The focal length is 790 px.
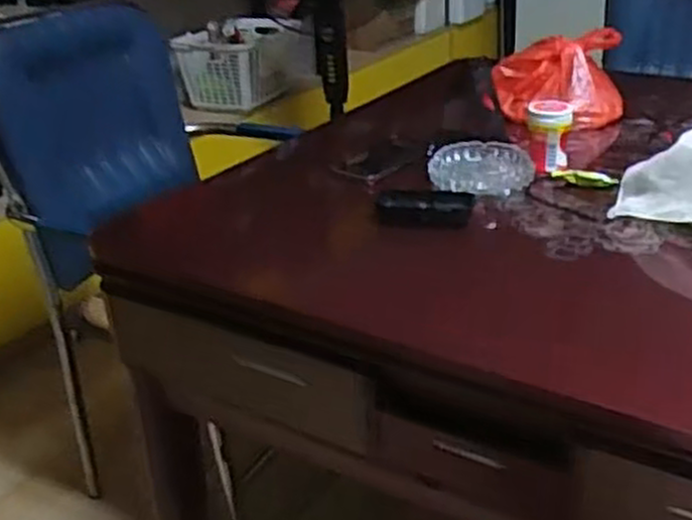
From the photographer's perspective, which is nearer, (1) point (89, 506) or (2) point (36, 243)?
(2) point (36, 243)

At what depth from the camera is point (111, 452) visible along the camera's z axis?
60.67 inches

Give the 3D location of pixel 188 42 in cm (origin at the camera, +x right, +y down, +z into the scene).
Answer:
(-48.3, -66.8, 246.6)

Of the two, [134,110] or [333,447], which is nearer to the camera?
[333,447]

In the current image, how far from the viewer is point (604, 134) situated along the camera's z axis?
3.746 ft

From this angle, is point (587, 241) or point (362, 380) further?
point (587, 241)

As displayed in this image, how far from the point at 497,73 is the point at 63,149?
0.735 metres

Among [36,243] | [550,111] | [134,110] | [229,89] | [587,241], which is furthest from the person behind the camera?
[229,89]

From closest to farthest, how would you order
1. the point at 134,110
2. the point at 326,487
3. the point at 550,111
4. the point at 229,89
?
1. the point at 550,111
2. the point at 326,487
3. the point at 134,110
4. the point at 229,89

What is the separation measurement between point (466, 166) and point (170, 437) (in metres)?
0.519

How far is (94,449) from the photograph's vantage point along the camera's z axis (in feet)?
5.011

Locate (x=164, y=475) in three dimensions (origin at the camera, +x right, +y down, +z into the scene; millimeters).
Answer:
(-241, 286, 1058)

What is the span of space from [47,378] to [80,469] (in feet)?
1.353

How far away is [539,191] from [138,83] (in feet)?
2.716

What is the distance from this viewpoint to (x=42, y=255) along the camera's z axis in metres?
1.297

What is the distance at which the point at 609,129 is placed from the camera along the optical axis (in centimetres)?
114.4

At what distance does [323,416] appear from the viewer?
30.55 inches

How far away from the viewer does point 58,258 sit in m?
1.318

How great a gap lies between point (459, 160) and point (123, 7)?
74.4 centimetres

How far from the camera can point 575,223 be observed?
88.0 centimetres

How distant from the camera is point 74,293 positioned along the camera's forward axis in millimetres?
1370

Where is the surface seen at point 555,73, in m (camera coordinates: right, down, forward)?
(0.303, -0.270, 1.145)

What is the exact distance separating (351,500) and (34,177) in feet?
2.425
